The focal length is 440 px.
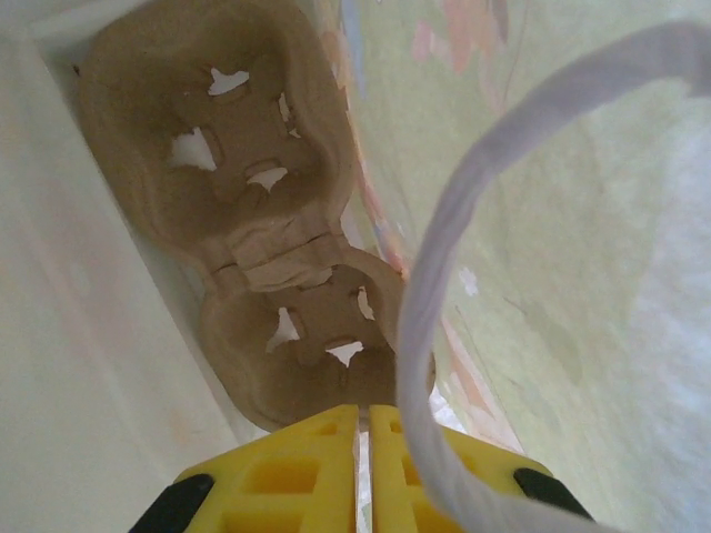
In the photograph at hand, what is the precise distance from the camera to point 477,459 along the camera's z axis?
0.07 m

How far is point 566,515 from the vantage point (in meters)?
0.05

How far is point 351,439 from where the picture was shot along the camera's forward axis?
0.246ft

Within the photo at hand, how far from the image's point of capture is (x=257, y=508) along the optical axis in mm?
59

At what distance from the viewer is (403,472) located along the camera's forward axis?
6.5 cm

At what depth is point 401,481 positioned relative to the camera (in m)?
0.06

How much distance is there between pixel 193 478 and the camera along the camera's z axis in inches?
2.52

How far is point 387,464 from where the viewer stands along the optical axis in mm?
66
